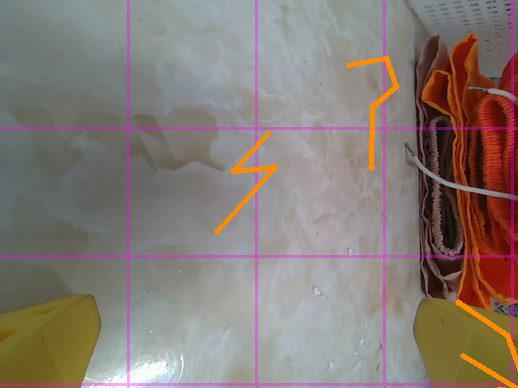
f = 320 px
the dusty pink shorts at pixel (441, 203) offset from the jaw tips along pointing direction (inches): 10
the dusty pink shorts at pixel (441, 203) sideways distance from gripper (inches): right by 8
